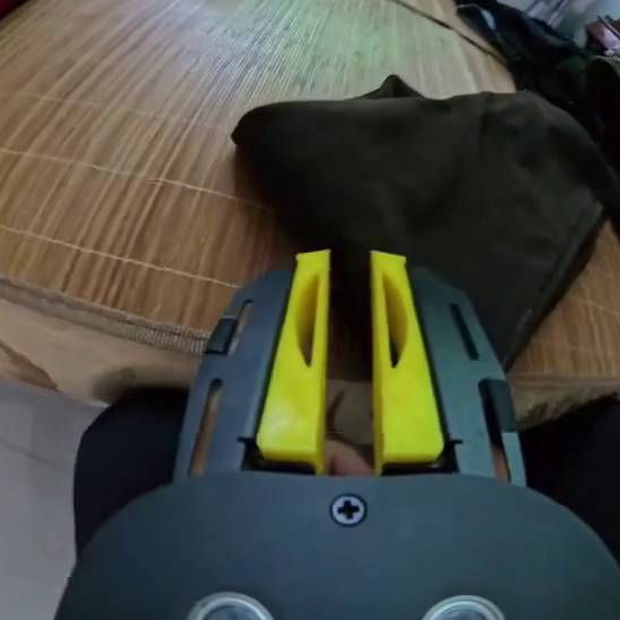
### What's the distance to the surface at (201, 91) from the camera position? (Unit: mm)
Roughly 268 millimeters from the viewpoint.

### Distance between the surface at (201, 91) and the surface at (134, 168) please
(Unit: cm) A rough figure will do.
It's about 12 centimeters.

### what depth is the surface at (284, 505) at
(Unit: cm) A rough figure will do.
Roughly 5 centimeters from the viewpoint.

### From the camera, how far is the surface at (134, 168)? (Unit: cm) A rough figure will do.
Maybe 23 centimeters.

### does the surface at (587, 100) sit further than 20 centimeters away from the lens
yes

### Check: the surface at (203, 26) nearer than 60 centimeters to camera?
yes

